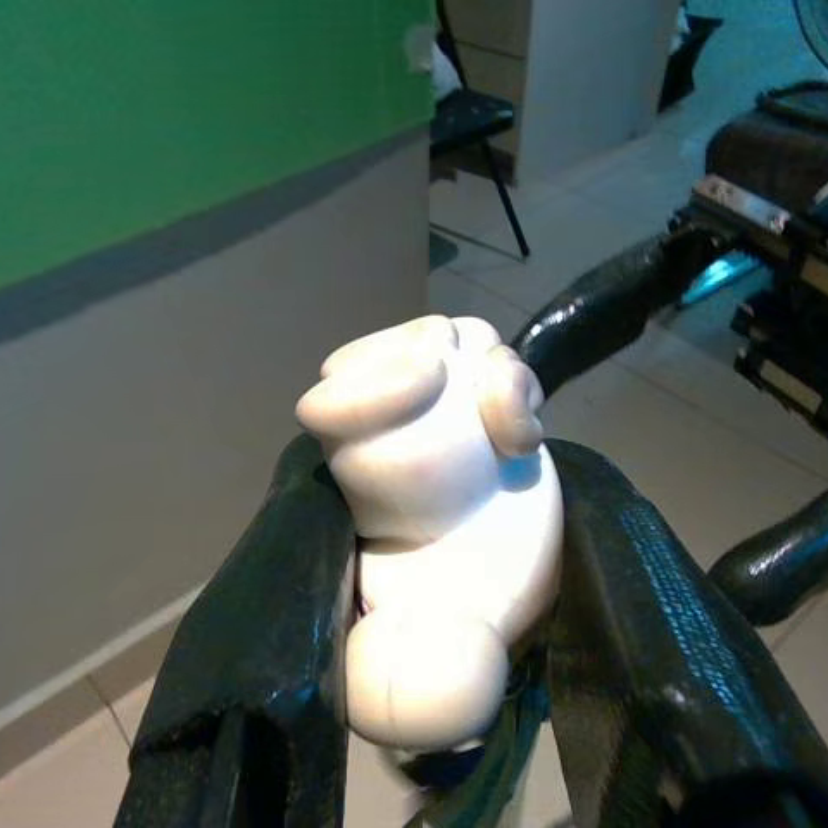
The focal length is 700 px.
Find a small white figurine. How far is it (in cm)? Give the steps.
Position in the image: (418, 413)
Opposite edges: (407, 323), (476, 735)
Apparent size = sqrt((476 - 407)**2 + (735 - 323)**2) = 418 px
Actual size ~ 4.7 cm
Distance = focal length * actual size / apparent size = 700 * 4.7 / 418 = 7.9 cm
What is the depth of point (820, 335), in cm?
16.1
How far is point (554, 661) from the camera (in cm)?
7.9
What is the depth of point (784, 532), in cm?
12.4
